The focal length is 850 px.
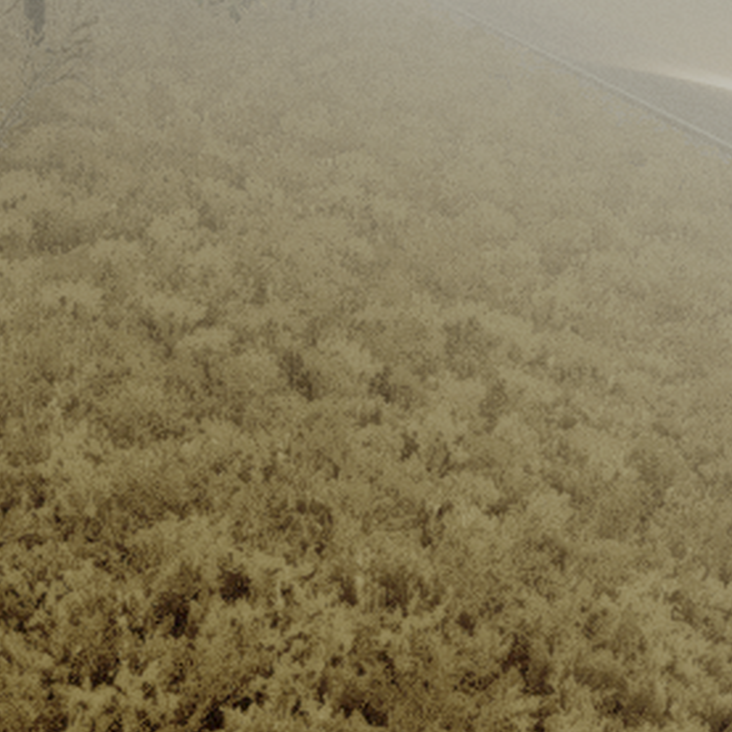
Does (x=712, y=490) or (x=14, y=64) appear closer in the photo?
(x=712, y=490)

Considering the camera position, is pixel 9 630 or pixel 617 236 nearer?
pixel 9 630

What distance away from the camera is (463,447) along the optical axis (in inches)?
282

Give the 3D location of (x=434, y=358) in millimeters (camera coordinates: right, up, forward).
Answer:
(702, 54, 8491)

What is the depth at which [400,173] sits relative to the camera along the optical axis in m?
12.6

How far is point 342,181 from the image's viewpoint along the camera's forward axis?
12376 millimetres

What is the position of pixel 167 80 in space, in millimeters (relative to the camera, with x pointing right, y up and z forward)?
(-3595, 5156, 16097)

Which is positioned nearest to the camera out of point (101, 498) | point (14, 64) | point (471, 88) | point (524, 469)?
point (101, 498)

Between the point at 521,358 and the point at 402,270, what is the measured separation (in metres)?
1.74

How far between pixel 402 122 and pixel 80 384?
34.4 feet

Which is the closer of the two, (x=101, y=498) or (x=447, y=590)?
(x=447, y=590)

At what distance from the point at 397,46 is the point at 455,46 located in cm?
316

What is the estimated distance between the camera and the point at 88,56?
1124 cm

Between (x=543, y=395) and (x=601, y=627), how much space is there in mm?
2728

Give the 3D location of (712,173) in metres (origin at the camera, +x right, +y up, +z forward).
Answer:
(6.72, 3.68, 16.48)

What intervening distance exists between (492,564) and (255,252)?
480 centimetres

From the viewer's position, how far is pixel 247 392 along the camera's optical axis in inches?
293

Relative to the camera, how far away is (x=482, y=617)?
6037mm

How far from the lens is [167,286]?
27.8 ft

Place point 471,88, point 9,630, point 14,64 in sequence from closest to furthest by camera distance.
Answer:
1. point 9,630
2. point 14,64
3. point 471,88

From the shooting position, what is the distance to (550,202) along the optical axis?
13.5 m

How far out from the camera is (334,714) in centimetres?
504
